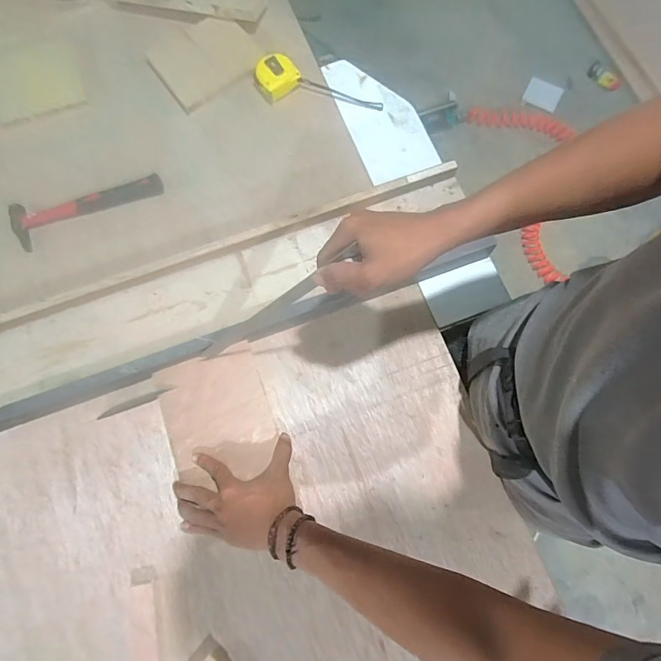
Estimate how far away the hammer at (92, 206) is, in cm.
66.3
